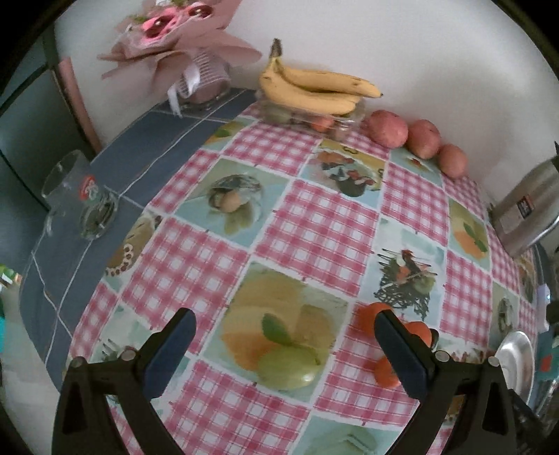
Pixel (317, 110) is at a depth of 11.4 inches.
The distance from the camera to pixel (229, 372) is 7.0 inches.
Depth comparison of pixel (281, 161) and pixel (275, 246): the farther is pixel (281, 161).
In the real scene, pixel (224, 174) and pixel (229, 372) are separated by 9.9 inches, point to point.
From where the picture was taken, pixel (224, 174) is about 11.2 inches away.
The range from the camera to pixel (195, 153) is 12.0 inches.
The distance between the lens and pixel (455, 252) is 9.8 inches.
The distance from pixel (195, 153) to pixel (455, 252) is 17.3 inches.
